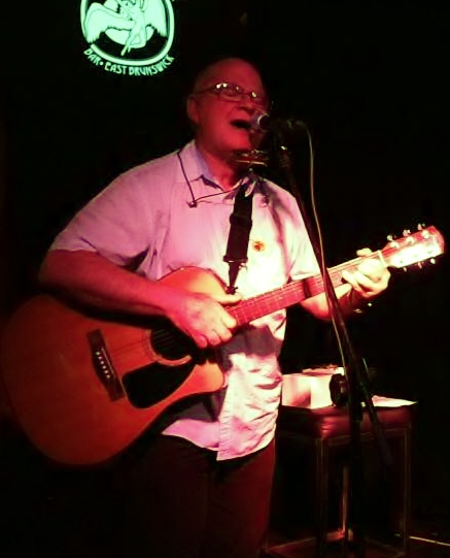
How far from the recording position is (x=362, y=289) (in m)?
1.86

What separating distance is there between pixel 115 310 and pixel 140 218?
0.30 m

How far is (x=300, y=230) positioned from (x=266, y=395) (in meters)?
0.60

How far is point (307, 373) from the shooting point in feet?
8.43

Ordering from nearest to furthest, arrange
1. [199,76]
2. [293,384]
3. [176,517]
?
1. [176,517]
2. [199,76]
3. [293,384]

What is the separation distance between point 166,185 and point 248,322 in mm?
504

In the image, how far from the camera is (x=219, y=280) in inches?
71.3

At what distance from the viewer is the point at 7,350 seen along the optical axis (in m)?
1.86

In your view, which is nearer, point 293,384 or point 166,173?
point 166,173

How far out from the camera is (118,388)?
5.90 ft

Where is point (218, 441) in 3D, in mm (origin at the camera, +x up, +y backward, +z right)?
(-479, -1727, -18)

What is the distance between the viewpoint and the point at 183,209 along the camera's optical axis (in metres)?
1.84

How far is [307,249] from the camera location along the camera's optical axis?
6.80 feet

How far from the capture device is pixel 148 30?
2790mm

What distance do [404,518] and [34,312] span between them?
1699mm

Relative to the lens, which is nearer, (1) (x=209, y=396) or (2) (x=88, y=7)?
(1) (x=209, y=396)

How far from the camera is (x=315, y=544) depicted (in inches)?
91.5

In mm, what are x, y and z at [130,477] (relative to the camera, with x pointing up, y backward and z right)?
(-586, -1736, -281)

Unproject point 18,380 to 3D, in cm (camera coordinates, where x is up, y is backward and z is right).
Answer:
(-31, -183, -64)

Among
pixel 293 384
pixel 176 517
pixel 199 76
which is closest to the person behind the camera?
pixel 176 517

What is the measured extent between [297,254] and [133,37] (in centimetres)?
142

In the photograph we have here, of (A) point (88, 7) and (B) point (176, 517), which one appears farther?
(A) point (88, 7)

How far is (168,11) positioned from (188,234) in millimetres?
1507
